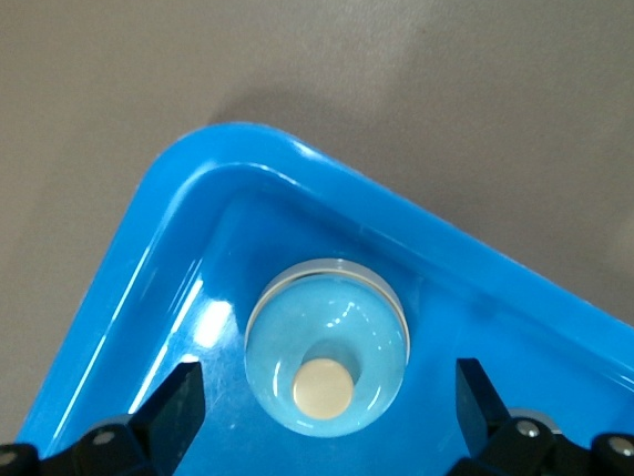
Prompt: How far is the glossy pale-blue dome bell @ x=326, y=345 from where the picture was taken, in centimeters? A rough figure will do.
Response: 14 cm

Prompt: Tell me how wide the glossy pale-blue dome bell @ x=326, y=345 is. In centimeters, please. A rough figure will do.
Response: 6 cm

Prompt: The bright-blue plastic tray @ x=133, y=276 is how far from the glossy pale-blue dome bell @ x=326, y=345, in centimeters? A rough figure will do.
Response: 7 cm

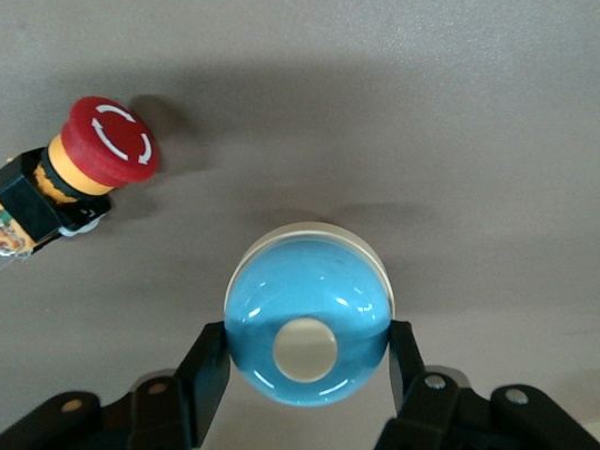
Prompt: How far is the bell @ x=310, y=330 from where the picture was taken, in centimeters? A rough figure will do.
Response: 13 cm

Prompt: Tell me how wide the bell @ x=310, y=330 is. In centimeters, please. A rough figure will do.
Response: 6 cm

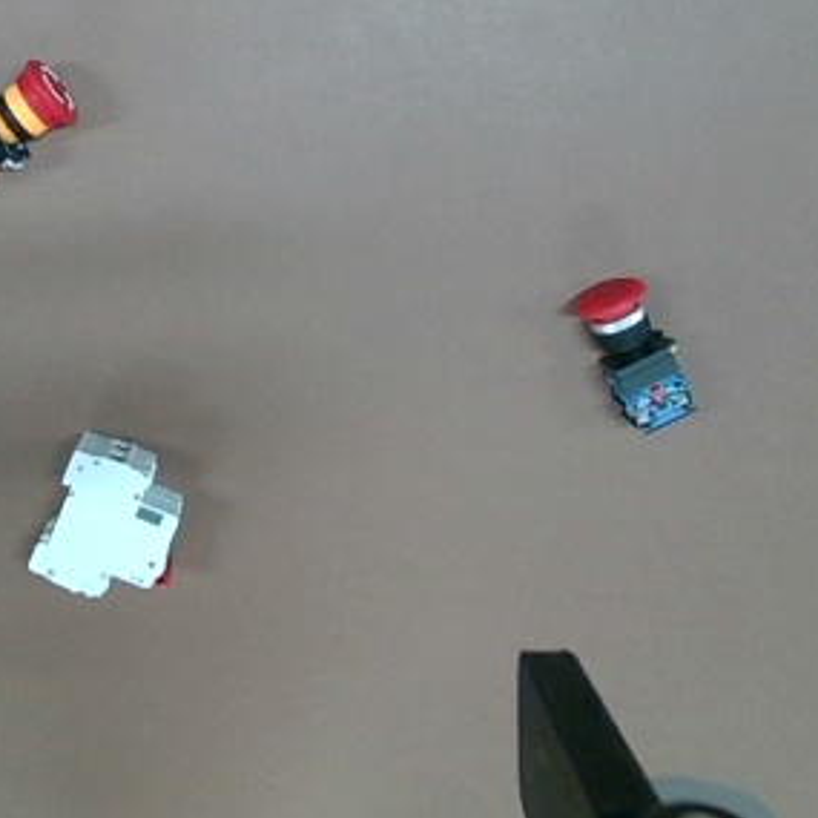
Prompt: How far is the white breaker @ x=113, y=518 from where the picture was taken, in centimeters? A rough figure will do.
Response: 59 cm

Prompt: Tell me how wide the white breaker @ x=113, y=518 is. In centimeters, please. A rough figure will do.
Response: 6 cm

